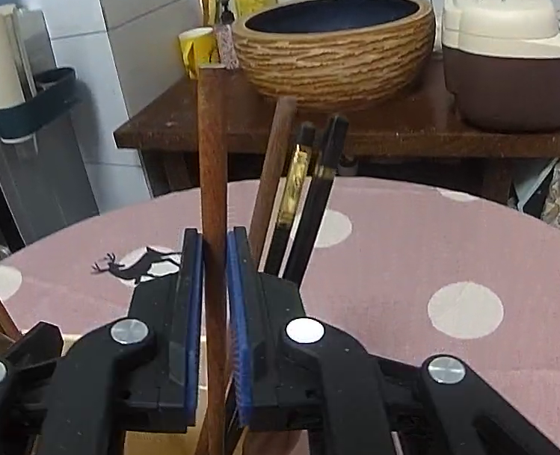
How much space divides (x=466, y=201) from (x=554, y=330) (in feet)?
0.68

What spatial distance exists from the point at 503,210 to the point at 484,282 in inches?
4.70

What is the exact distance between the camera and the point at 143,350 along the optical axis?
0.08m

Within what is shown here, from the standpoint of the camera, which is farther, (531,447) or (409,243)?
(409,243)

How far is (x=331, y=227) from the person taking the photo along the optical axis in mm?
508

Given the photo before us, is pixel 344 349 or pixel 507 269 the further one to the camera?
pixel 507 269

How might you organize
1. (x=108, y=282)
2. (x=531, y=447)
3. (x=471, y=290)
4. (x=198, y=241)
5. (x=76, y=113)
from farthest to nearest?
(x=76, y=113), (x=108, y=282), (x=471, y=290), (x=198, y=241), (x=531, y=447)

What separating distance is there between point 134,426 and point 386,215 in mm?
465

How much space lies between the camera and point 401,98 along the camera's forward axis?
756 mm

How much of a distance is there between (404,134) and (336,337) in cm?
62.4

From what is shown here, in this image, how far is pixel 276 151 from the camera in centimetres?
17.5

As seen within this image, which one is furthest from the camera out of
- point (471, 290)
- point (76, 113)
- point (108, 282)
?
point (76, 113)

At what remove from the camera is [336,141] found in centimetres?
16.9

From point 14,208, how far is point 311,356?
888 millimetres

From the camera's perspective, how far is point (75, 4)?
0.74 metres

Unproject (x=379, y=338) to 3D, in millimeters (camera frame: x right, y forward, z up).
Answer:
(85, 377, -96)

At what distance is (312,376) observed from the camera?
0.08 m

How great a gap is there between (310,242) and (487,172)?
0.61 m

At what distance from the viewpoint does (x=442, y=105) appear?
0.71 metres

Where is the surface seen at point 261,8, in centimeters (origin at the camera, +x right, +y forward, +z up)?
(-3.3, 91.3, 47.0)

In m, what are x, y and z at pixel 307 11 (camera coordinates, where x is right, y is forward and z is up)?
(0.068, 0.902, 0.454)

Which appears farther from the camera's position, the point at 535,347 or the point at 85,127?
the point at 85,127

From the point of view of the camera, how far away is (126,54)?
2.715 ft
